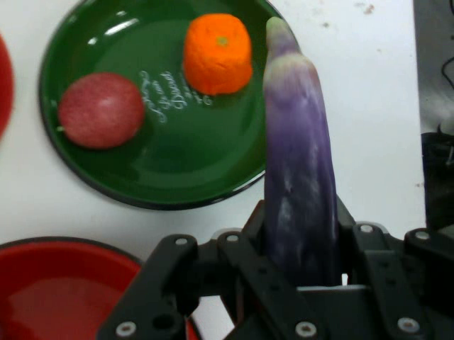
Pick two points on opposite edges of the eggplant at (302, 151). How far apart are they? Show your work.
Physical size: about 2.4 cm
Endpoints: (267, 153), (330, 150)
Apparent size = sqrt((330 - 267)^2 + (153 - 150)^2) = 63 px
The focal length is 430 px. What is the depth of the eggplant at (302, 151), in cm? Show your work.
Depth = focal length * physical size / apparent size = 430 * 2.4 / 63 = 16.4 cm
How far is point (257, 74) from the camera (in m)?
0.372
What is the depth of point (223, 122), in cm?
36.1
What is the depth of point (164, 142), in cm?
35.4
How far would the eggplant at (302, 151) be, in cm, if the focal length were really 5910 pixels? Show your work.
Depth = focal length * physical size / apparent size = 5910 * 2.4 / 63 = 225.1 cm
